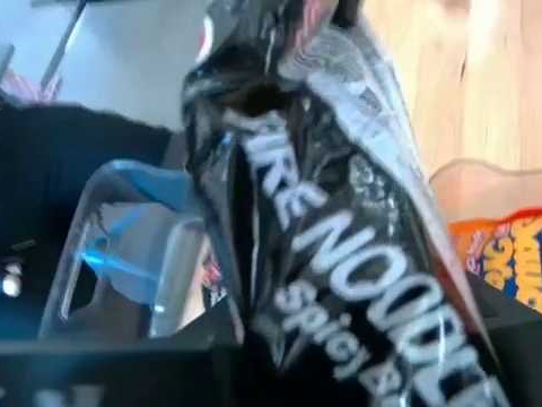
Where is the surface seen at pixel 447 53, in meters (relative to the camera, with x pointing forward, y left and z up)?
(0.352, -0.177, 0.150)

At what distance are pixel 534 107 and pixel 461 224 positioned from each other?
14.8 cm

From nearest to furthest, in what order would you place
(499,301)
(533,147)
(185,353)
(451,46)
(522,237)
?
(185,353)
(499,301)
(522,237)
(533,147)
(451,46)

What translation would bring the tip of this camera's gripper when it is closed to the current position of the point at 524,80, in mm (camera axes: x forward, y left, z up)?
(208, -213, 132)

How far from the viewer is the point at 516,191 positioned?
28.3cm

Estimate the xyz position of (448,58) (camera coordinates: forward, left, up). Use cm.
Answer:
(35.0, -17.7, 14.4)

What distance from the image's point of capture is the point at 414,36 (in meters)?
0.372

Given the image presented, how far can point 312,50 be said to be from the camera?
0.212ft

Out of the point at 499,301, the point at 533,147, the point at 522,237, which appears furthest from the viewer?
the point at 533,147

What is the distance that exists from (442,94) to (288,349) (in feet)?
1.146

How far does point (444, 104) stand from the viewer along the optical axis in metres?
0.333

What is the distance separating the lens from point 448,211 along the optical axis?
295 mm

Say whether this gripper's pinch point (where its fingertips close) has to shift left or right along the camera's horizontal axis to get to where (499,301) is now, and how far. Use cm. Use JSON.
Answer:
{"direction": "right", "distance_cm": 2.3}

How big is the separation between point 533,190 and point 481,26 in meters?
0.182

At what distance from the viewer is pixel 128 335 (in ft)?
1.098

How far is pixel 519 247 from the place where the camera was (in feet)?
0.622

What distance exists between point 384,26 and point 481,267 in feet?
0.960

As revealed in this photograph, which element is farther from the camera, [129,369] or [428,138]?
[428,138]

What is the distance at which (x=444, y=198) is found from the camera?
0.300m

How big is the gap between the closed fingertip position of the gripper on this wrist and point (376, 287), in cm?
5.6

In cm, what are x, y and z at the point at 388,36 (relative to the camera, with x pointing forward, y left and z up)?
(38.3, -12.6, 17.8)

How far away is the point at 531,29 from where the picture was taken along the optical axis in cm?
33.2

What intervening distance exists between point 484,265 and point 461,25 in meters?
0.274

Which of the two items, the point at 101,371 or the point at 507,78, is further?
the point at 507,78

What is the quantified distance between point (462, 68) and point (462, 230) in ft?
0.612

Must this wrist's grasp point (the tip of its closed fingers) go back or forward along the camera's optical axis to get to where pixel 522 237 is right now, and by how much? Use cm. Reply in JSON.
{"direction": "forward", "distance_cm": 8.2}

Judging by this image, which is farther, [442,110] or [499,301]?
[442,110]
